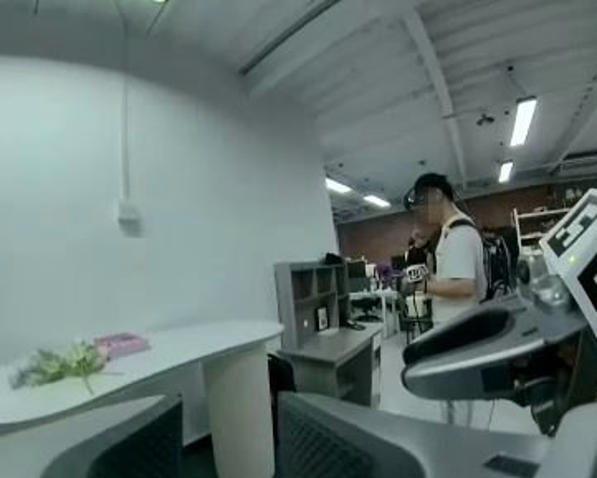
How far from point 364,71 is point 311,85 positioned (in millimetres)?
423

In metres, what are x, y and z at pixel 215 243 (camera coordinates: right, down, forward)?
(-0.363, 0.017, 1.070)

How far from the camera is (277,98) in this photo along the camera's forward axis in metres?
1.970

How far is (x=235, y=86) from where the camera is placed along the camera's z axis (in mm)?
1487

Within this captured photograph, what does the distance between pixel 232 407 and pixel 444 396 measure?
0.815 metres

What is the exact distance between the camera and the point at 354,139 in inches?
113.24

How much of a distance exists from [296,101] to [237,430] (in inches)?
90.37

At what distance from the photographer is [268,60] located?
5.133 feet

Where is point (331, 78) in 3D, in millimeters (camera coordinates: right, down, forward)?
(306, -1246, 1878)

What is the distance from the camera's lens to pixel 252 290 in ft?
4.212

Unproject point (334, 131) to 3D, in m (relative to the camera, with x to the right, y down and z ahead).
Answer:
(0.408, -1.123, 2.645)

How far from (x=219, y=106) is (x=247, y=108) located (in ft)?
1.050

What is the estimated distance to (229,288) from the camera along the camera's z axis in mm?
1111

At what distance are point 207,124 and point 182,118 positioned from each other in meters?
0.182

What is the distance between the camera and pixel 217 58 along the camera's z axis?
138.0 cm

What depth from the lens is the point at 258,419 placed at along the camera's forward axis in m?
0.760

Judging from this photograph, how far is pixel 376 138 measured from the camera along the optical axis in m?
2.917
